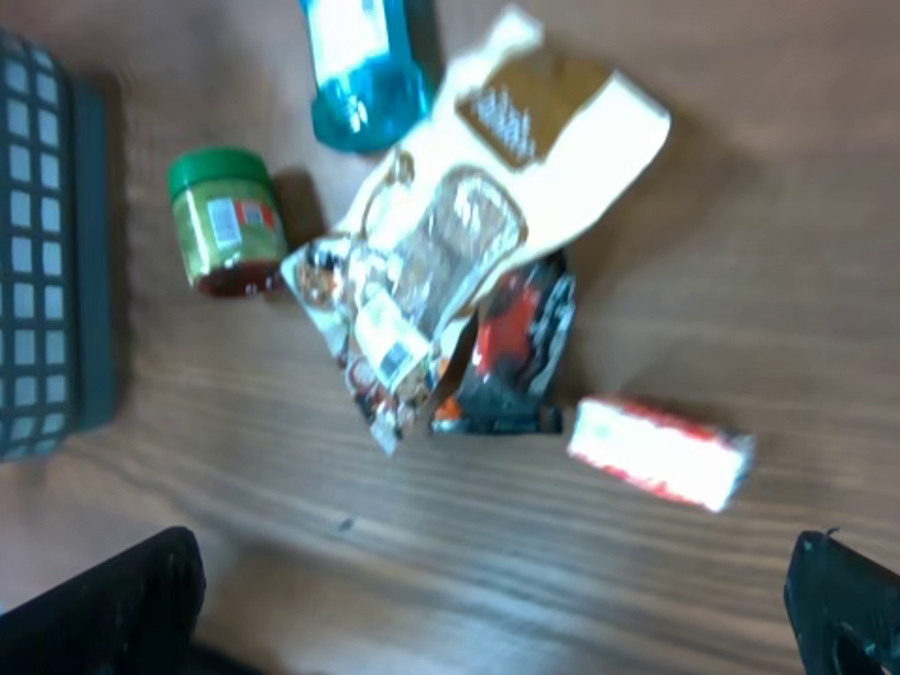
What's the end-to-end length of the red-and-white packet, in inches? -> 3 inches
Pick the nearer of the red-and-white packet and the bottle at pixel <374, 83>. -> the red-and-white packet
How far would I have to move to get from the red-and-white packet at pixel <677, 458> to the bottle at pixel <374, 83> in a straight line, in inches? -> 11 inches
